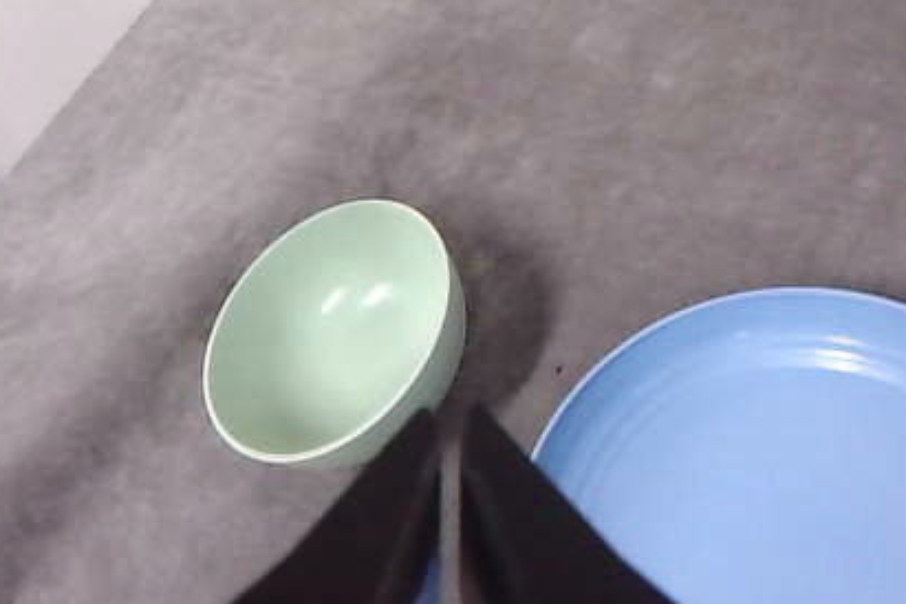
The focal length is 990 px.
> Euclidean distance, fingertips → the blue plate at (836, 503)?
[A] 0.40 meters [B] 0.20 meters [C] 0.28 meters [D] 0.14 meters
C
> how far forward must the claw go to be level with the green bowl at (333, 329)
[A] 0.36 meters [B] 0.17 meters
A
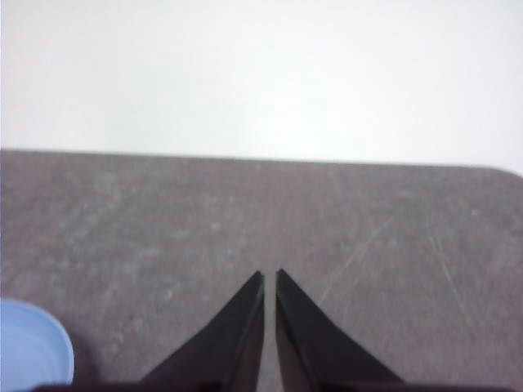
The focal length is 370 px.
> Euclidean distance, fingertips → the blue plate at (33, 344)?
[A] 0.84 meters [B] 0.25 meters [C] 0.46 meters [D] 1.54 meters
B
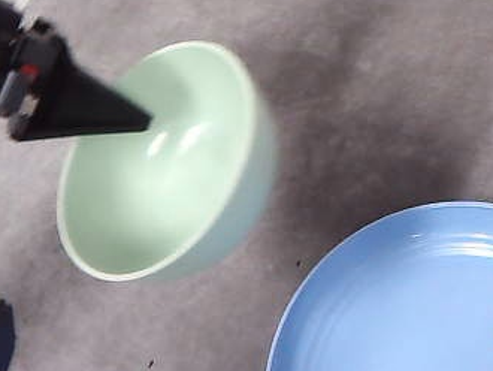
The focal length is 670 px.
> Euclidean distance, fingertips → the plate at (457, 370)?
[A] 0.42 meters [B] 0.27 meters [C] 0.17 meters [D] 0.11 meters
B
